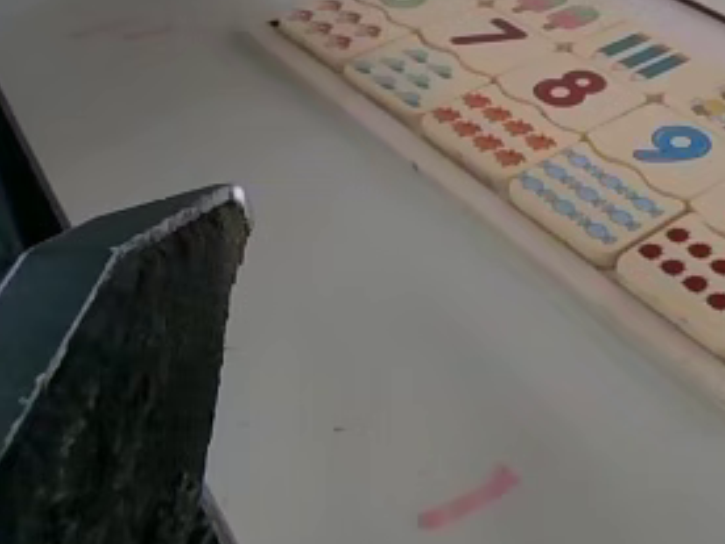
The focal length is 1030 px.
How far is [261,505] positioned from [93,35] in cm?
18.9

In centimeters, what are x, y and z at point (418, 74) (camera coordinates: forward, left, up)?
(28.6, -1.6, 5.5)

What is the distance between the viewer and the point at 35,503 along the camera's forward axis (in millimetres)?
66

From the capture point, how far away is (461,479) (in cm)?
19.0

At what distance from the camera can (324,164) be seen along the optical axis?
266mm

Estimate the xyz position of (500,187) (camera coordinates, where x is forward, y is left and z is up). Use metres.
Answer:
(0.247, -0.033, 0.020)

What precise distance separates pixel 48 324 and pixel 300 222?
0.587 ft

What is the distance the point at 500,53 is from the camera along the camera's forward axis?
29.1 cm

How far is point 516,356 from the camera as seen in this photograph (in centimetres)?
21.1

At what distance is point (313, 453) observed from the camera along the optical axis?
198 mm

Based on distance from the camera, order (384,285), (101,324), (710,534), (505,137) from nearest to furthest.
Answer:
(101,324), (710,534), (384,285), (505,137)

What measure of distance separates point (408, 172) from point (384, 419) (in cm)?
7.8

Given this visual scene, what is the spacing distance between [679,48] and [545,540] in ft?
0.54

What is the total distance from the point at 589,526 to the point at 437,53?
15.6cm

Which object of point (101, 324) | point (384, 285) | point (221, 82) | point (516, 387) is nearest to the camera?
point (101, 324)

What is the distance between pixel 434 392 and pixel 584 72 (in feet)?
0.39

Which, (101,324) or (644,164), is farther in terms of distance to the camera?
(644,164)

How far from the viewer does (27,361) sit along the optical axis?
0.225 feet

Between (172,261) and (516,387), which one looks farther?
(516,387)

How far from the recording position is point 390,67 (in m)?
0.29

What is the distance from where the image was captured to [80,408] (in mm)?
71

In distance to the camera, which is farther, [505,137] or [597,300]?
[505,137]

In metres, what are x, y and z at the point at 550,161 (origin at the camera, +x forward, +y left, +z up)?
(0.251, -0.046, 0.027)
